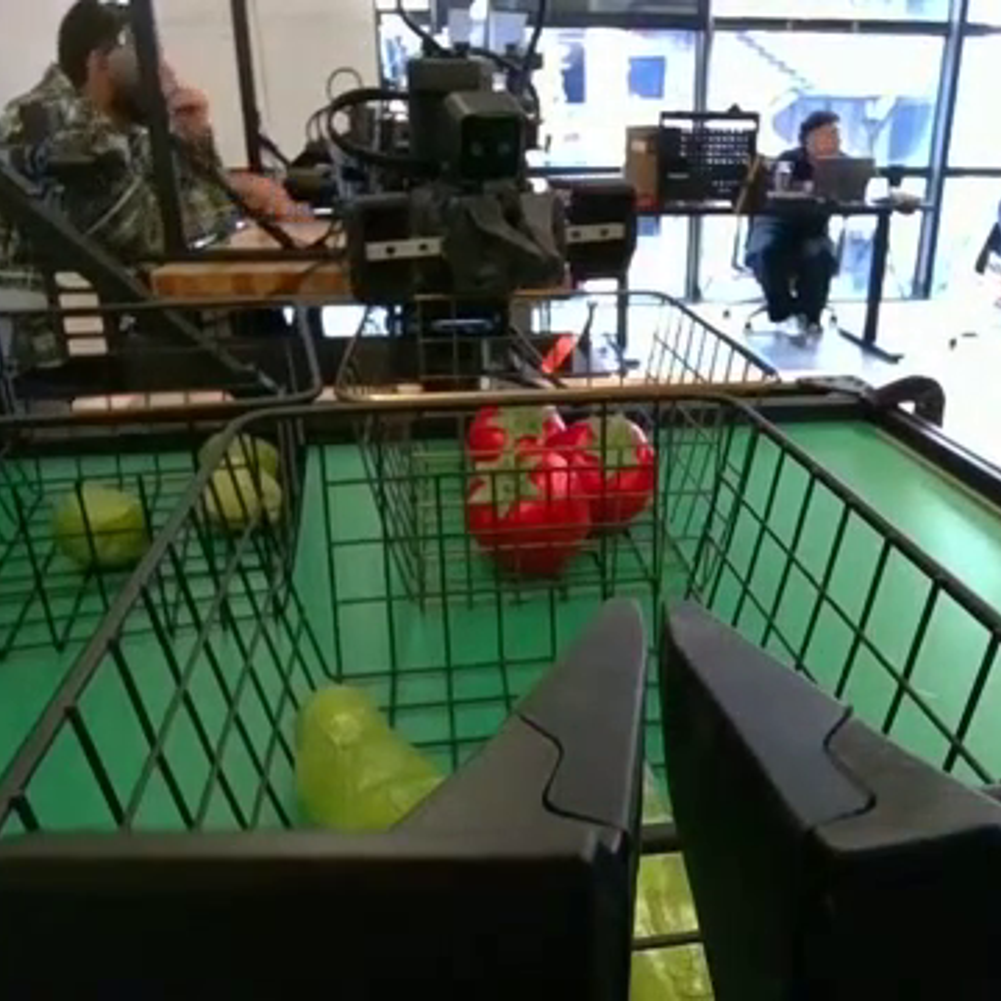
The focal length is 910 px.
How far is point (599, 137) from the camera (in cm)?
393.9
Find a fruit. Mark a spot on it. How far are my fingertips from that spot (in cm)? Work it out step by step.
Where the fingertips would meet: at (671, 653), depth ≈ 10.9 cm
Fruit: at (101, 518), depth ≈ 52.4 cm
Forward = object depth - fingertip depth = 52.4 - 10.9 = 41.5 cm
Right of the fingertips ≈ -29.1 cm
Down from the fingertips ≈ -0.7 cm
Distance = sqrt(forward^2 + right^2 + down^2) = sqrt(41.5^2 + (-29.1)^2 + (-0.7)^2) = 50.7 cm
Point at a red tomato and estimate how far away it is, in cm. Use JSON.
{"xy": [521, 429], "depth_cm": 53.0}
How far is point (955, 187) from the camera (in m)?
4.085
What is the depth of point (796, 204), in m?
3.803
